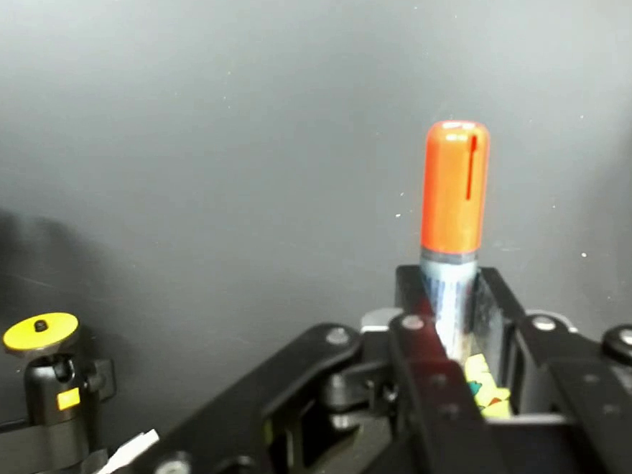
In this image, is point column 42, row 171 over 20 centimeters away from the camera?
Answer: yes
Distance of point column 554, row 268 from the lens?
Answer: about 32.3 centimeters
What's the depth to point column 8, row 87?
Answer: about 32.0 centimeters
